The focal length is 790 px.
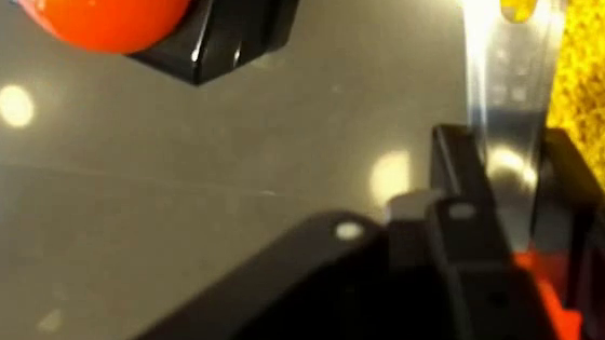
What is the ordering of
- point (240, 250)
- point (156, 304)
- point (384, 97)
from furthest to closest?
1. point (156, 304)
2. point (240, 250)
3. point (384, 97)

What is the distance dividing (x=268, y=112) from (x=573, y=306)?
12.05 inches

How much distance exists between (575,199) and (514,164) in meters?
0.025

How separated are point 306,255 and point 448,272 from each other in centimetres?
2.1

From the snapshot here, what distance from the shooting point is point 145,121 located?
469mm

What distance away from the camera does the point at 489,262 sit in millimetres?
109

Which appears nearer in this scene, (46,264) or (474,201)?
(474,201)

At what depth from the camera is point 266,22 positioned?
394mm

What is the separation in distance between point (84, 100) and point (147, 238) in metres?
0.091

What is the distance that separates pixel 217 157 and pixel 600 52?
221 millimetres

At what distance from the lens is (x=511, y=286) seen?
0.330 feet

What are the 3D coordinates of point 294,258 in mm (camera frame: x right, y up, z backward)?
(-1, -13, -115)

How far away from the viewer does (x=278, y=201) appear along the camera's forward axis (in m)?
0.449

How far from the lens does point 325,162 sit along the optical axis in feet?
1.406

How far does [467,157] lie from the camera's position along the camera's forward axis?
150mm

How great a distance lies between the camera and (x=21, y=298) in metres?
0.559

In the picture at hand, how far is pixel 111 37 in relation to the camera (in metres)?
0.321

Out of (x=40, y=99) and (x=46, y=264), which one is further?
(x=46, y=264)

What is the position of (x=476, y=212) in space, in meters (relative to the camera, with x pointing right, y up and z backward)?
(0.028, -0.007, -0.127)

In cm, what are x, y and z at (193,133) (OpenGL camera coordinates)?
(-6.1, 2.1, -45.8)

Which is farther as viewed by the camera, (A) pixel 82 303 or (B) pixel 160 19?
(A) pixel 82 303

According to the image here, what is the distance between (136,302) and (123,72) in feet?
0.488

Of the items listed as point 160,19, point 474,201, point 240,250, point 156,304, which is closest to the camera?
point 474,201
